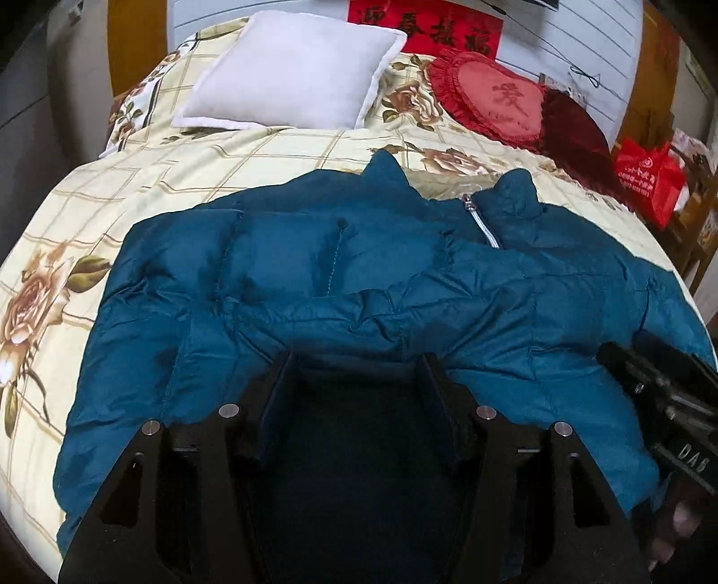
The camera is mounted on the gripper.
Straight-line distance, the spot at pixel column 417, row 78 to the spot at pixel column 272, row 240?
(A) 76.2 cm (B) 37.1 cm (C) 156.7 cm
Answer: A
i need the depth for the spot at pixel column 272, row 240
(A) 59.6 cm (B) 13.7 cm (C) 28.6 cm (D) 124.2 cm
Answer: B
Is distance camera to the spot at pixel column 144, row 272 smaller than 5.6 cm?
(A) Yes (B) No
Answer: B
